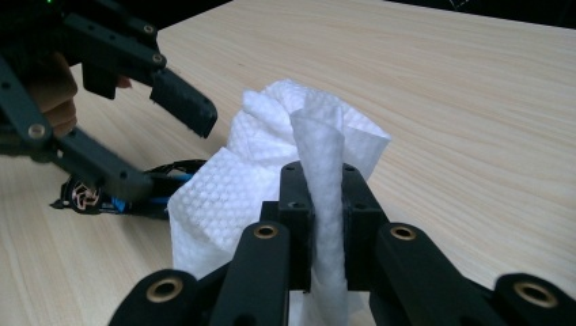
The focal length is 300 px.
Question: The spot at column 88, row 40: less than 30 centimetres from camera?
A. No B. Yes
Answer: B. Yes

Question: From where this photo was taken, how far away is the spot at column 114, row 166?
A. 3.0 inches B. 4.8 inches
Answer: B. 4.8 inches

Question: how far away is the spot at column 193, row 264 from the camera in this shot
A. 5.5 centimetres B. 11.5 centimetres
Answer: B. 11.5 centimetres

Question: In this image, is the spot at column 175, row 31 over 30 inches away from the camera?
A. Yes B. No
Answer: B. No

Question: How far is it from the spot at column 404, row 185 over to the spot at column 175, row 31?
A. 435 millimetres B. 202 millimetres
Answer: A. 435 millimetres

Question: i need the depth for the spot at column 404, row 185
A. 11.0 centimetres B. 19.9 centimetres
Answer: B. 19.9 centimetres

